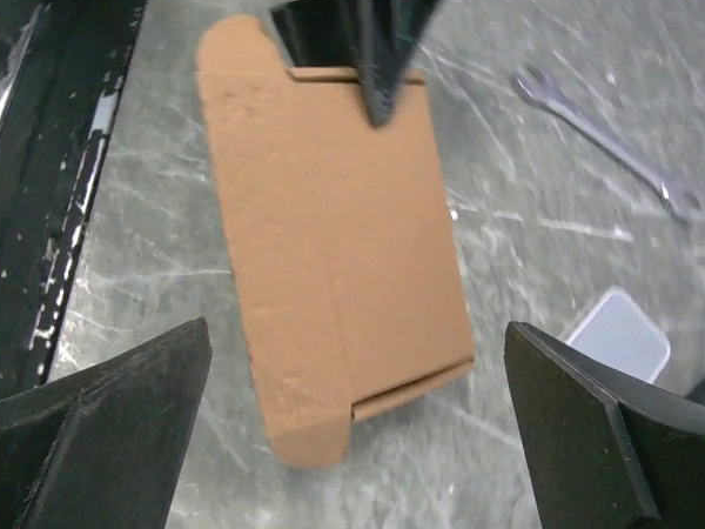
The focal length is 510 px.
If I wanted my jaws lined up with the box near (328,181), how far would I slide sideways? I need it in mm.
The left/right displacement of the box near (328,181) relative to the tool tip is 20mm left.

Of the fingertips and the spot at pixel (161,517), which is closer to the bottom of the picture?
The spot at pixel (161,517) is closer to the bottom edge than the fingertips.

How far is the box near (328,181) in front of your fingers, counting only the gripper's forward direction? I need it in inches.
To be level with the box near (328,181), the gripper must still advance 5.0in.

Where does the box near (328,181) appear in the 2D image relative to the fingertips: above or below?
In the 2D image, the box near (328,181) is above the fingertips.

